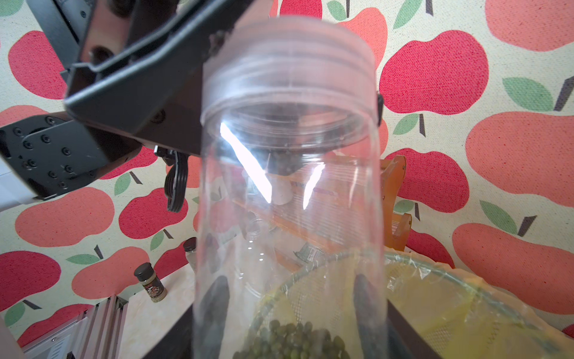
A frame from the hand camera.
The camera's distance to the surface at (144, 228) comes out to 642 mm.
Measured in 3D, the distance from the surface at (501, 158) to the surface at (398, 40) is 273 mm.
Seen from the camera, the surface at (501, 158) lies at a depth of 343 mm.
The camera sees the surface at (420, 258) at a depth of 197 mm.
